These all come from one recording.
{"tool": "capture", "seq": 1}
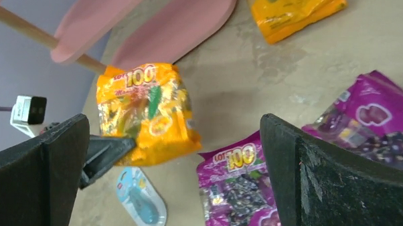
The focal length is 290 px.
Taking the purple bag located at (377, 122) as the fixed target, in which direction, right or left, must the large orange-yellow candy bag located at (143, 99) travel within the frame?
right
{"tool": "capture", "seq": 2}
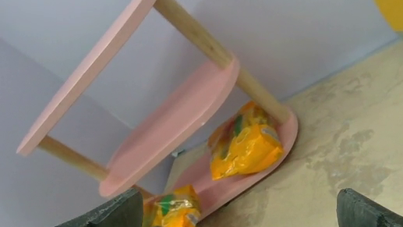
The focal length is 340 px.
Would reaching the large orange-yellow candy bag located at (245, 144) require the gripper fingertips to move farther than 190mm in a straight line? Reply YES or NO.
YES
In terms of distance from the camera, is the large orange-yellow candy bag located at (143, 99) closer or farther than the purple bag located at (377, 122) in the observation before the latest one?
farther
